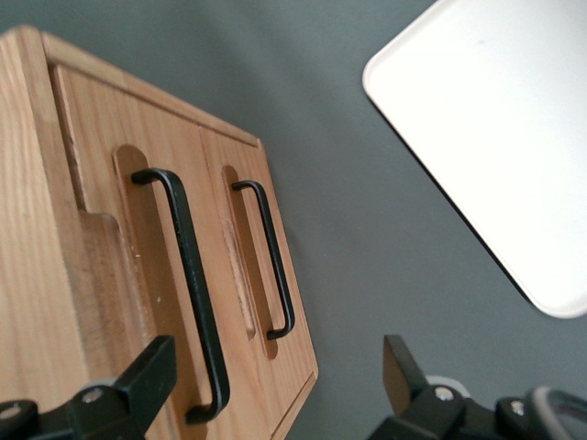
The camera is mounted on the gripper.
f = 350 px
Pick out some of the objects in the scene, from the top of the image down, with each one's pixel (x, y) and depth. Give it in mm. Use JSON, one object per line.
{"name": "white tray", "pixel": [490, 96], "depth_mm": 413}
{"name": "wooden cabinet", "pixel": [91, 266], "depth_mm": 193}

